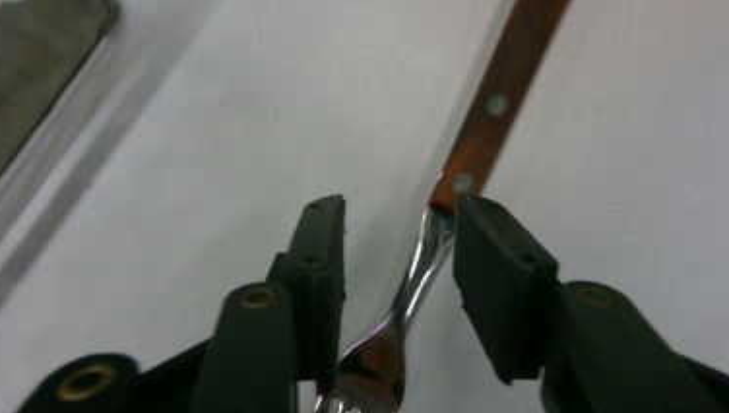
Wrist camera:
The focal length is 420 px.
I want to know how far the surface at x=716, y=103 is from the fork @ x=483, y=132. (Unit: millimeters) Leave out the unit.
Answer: 80
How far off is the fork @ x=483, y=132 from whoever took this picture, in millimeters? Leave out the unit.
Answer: 129
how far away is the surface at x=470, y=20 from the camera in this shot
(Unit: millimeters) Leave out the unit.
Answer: 141
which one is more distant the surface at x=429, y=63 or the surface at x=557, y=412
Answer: surface at x=429, y=63
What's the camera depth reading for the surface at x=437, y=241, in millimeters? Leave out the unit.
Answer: 134
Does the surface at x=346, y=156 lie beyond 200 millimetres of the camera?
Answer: Nope
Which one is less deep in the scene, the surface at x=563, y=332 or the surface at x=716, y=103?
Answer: surface at x=563, y=332
